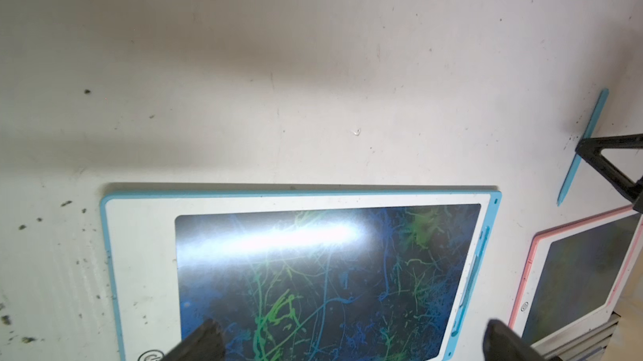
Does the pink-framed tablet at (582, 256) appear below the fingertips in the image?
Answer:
No
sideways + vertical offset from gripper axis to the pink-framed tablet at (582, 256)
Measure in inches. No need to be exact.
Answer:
Right 13in, then down 7in
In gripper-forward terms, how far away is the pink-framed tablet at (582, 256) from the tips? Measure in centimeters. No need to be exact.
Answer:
~23cm
